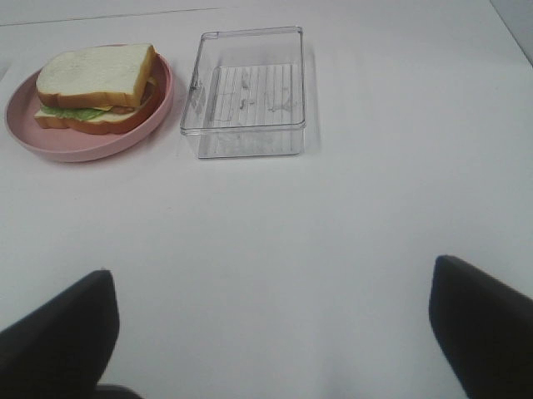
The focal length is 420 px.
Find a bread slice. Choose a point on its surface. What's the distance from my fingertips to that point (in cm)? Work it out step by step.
Where the fingertips would meet: at (267, 292), depth ≈ 12.0 cm
Bread slice: at (106, 75), depth ≈ 49.7 cm
Forward = object depth - fingertip depth = 49.7 - 12.0 = 37.7 cm
Right of the fingertips ≈ -19.0 cm
Down from the fingertips ≈ -16.1 cm
Total distance = √(forward² + right² + down²) = √(37.7² + (-19.0)² + (-16.1)²) = 45.2 cm
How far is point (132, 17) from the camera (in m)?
0.678
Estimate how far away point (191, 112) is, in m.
0.474
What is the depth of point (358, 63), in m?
0.548
